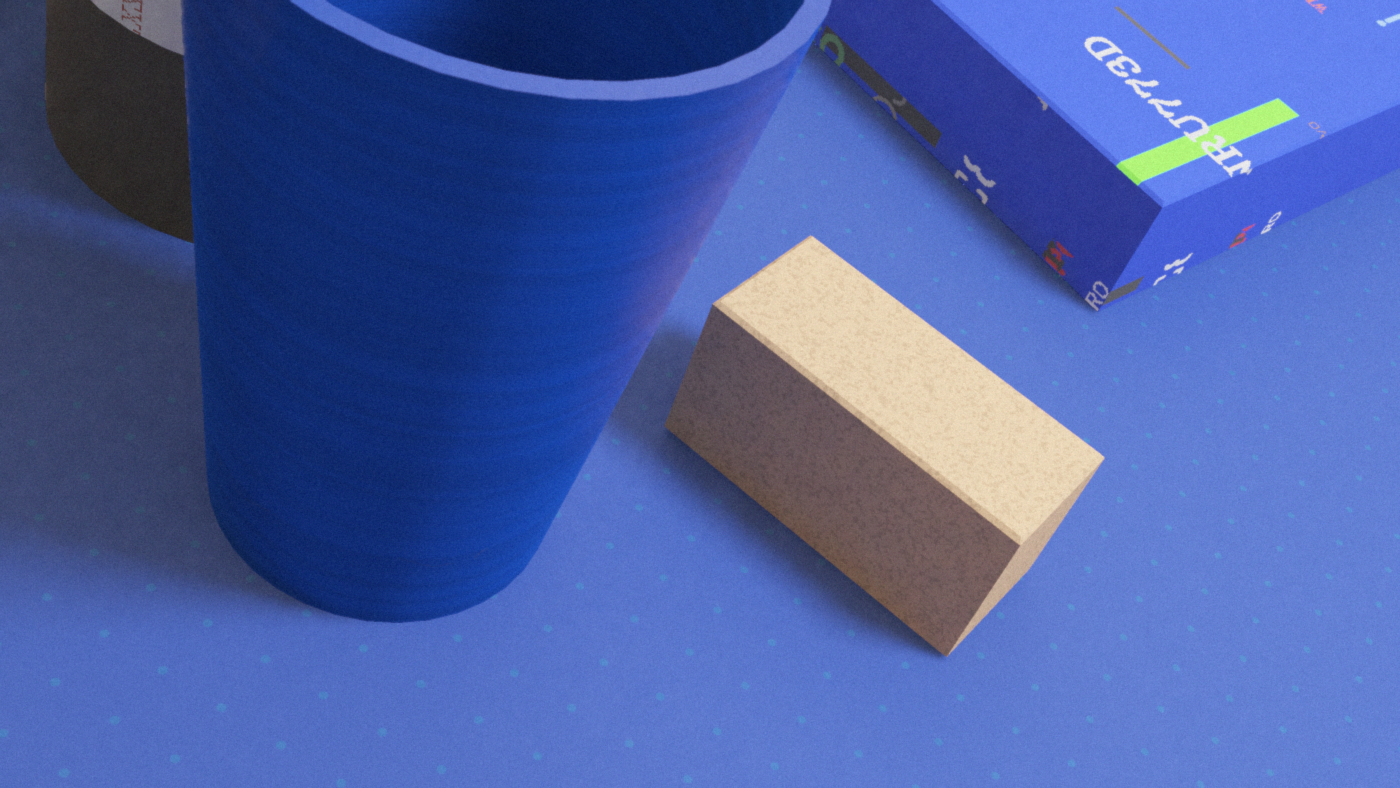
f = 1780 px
Guess how far the box at column 878, row 440 is from the lens.
1: 28.2 cm
2: 45.8 cm
3: 17.4 cm
4: 74.3 cm
Answer: 1
Is point column 924, row 517 further back in the scene than point column 1321, row 212?
1: No
2: Yes
Answer: 1
Tell me whether point column 275, row 341 is closer to the camera than point column 1213, row 476.
1: Yes
2: No
Answer: 1
